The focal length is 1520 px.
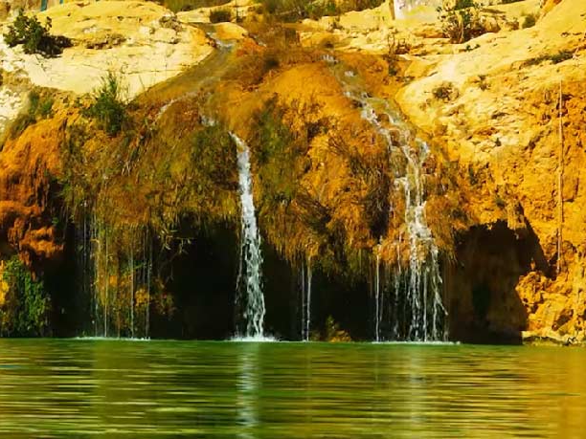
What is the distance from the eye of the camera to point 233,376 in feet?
65.1

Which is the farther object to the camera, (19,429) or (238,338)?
(238,338)

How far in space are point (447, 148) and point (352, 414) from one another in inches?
1099

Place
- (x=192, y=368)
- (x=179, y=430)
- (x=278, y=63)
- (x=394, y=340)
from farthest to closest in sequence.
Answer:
(x=278, y=63) → (x=394, y=340) → (x=192, y=368) → (x=179, y=430)

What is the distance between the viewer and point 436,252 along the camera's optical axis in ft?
125

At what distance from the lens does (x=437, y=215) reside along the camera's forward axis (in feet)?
127

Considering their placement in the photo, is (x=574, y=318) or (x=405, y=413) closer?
(x=405, y=413)

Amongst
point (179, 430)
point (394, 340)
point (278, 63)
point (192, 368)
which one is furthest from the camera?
point (278, 63)

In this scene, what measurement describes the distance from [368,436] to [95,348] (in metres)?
18.9

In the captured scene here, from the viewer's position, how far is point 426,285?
1507 inches

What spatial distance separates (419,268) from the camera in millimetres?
38213

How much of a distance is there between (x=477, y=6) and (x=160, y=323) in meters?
19.1

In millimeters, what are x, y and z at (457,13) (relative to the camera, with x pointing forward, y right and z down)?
(53244, 5759, -7220)

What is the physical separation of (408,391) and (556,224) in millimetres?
23022

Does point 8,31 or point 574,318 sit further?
point 8,31

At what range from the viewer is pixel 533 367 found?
24219 mm

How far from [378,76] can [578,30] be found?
247 inches

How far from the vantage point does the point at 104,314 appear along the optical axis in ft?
130

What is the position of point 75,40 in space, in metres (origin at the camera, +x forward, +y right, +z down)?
(49.41, -7.07, -5.81)

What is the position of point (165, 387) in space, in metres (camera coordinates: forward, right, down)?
(17.61, -1.48, 1.95)

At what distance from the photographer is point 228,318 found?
1550 inches

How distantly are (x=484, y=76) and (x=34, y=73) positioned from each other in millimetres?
14023

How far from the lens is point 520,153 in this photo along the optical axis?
40.7 metres
